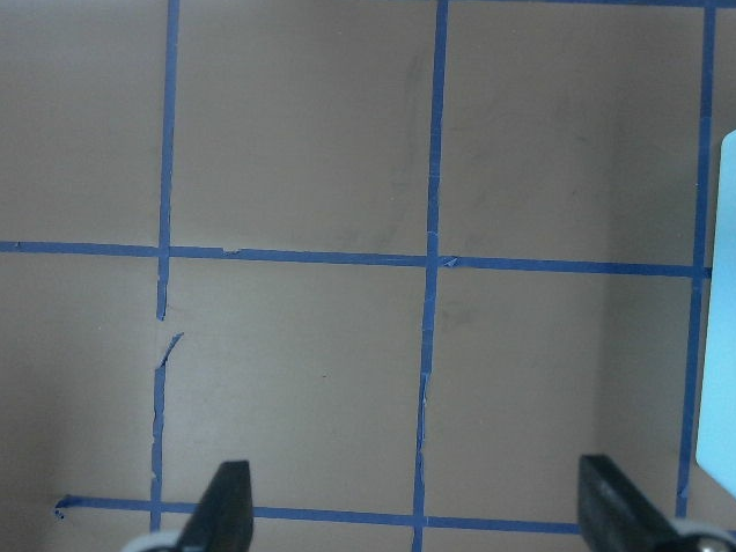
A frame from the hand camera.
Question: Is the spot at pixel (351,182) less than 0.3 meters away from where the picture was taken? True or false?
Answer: false

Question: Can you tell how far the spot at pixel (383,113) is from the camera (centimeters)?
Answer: The spot at pixel (383,113) sits about 48.2 centimeters away.

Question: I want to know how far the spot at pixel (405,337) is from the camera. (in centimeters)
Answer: 49.0 centimeters from the camera.

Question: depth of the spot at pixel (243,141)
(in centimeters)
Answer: It's 48.9 centimeters away.

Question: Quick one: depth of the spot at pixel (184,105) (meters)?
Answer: Estimated at 0.489 meters.

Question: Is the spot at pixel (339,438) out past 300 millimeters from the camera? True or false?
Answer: true

